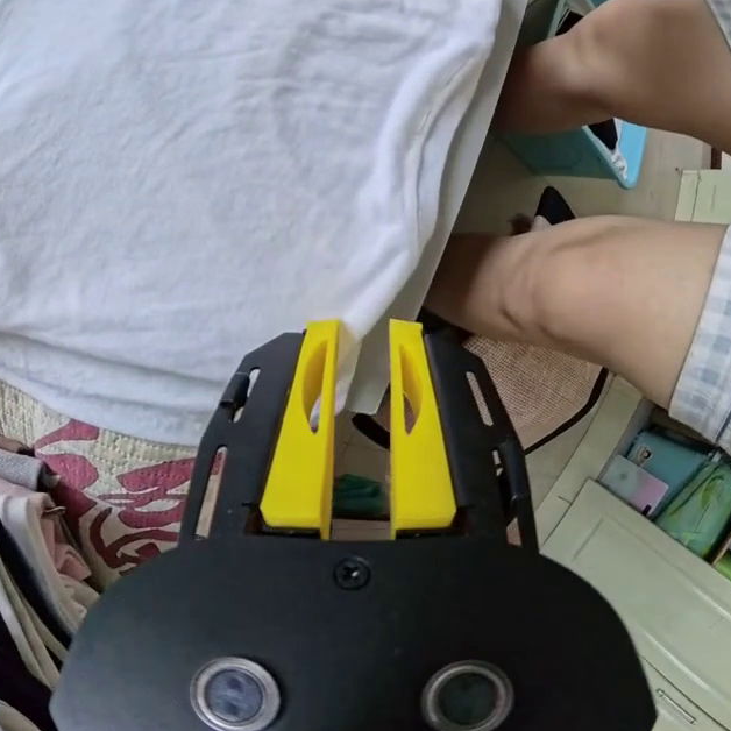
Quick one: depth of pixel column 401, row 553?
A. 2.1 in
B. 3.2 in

A

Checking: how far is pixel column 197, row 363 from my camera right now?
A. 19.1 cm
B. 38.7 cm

A

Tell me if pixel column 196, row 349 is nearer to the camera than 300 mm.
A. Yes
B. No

A

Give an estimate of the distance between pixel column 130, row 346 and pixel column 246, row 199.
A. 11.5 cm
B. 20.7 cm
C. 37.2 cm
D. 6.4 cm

A

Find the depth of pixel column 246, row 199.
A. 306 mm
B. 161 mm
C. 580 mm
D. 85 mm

B

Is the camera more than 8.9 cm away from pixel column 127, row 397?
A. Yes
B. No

A

